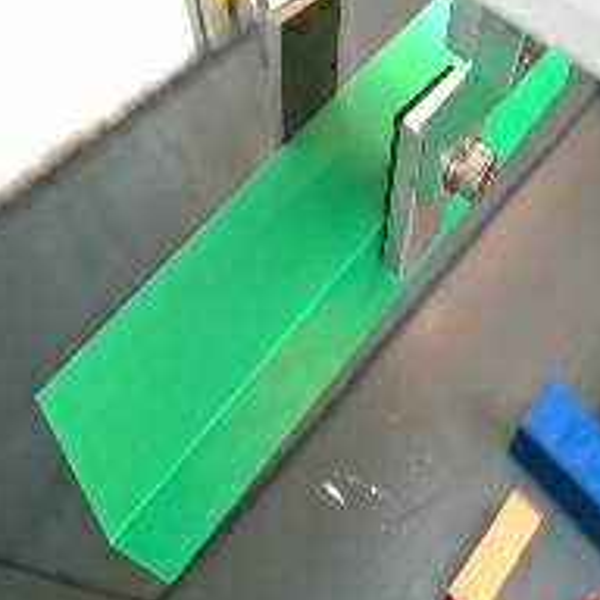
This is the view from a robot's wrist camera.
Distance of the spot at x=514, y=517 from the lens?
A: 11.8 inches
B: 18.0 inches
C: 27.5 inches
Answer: A
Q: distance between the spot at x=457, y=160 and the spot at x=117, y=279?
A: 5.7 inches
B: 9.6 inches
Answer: B
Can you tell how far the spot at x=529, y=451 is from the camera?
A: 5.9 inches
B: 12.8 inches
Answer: B
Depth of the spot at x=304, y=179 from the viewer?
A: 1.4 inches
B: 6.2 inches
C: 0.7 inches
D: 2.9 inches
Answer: B
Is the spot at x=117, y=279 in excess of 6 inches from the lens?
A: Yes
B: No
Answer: A
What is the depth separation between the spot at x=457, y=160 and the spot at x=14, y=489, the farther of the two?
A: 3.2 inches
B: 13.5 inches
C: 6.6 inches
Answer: C
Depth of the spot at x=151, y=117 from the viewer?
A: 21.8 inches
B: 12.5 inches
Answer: B
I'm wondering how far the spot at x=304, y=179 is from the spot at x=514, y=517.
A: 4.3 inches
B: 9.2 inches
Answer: B
